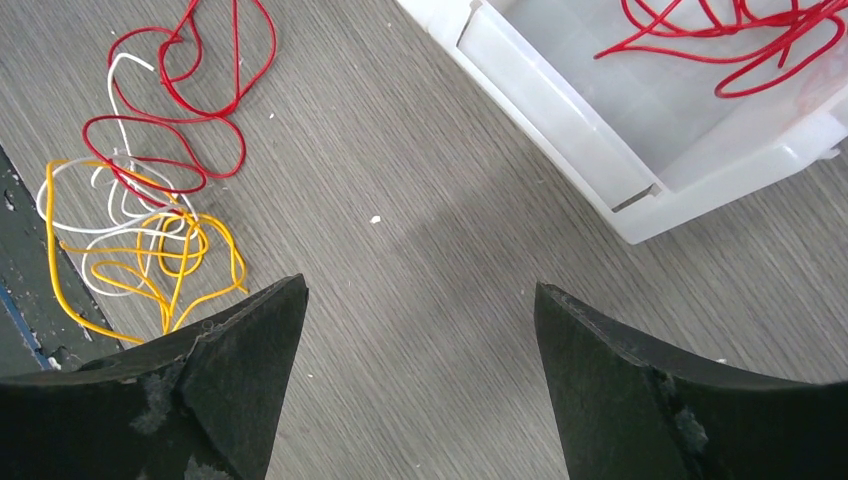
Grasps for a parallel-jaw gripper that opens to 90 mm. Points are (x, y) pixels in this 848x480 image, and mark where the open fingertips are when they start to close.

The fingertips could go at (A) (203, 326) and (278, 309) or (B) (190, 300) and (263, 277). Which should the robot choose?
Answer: B

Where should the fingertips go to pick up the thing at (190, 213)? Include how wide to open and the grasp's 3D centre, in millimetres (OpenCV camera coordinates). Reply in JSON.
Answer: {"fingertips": [[176, 261], [256, 242]], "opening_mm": 55, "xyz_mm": [-118, 6, 240]}

